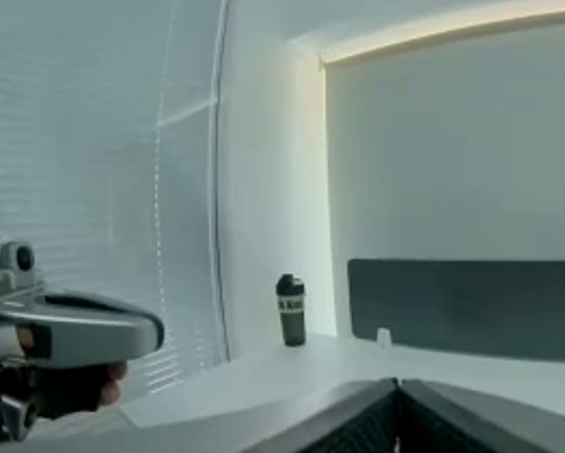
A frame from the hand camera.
The distance between the lens and the black bottle at 290,311 is 95.3 centimetres.
In this image, the depth of the surface at 264,348 is roughly 97.7 centimetres.
The surface at 371,180 appears at a camera distance of 105.6 centimetres.
Comparing how far the surface at 365,83 and the surface at 126,331 are from the camera, the nearer is the surface at 126,331.
Out of the surface at 434,136 and the surface at 285,208, closest to the camera is the surface at 434,136.
The z-distance from the camera to the surface at 544,357 is 54.4 centimetres.
The direct distance between the surface at 371,180 and the black bottle at 290,311 works out to 49.9 centimetres.
